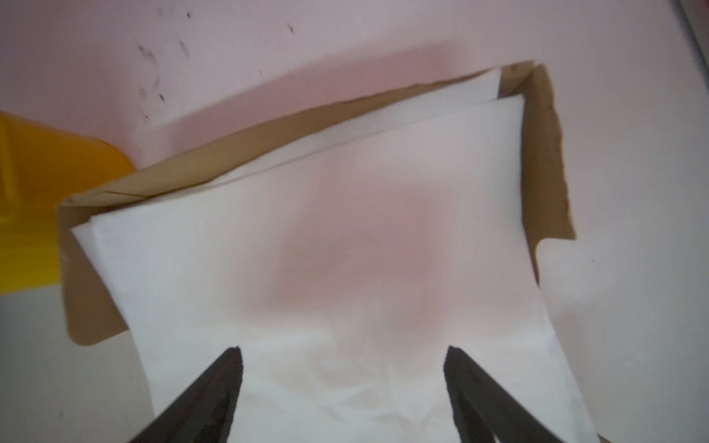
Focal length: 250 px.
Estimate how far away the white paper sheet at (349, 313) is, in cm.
12.8
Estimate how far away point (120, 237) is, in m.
0.125
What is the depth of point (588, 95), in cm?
14.4
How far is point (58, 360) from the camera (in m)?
0.179
